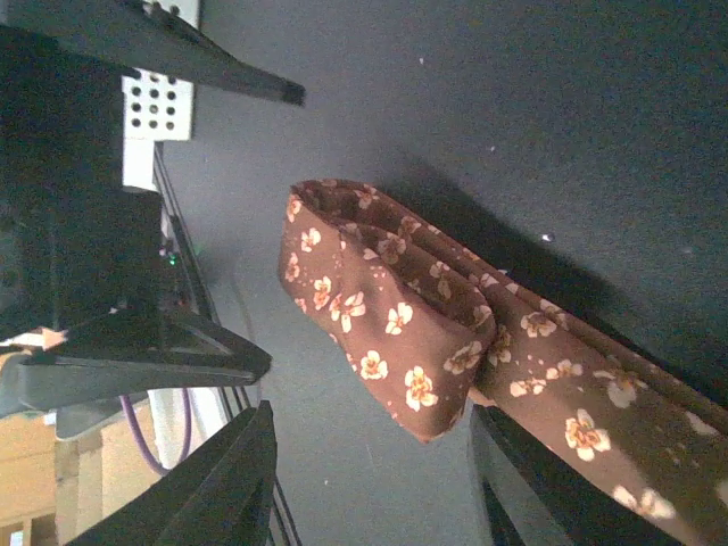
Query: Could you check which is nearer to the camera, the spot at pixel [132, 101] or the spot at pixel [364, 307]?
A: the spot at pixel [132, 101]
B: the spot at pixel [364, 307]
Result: B: the spot at pixel [364, 307]
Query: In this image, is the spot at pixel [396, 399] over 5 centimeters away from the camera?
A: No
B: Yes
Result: B: Yes
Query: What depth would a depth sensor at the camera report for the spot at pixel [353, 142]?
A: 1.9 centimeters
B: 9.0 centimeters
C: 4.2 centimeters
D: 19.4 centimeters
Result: D: 19.4 centimeters
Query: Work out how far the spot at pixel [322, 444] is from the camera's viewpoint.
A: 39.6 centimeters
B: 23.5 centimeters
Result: B: 23.5 centimeters
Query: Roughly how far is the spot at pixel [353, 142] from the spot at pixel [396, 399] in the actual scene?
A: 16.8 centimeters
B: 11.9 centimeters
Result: B: 11.9 centimeters
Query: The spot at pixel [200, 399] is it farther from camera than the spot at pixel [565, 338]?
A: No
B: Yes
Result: B: Yes
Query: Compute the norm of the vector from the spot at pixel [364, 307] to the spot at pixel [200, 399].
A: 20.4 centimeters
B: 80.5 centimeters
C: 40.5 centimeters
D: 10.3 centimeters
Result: C: 40.5 centimeters
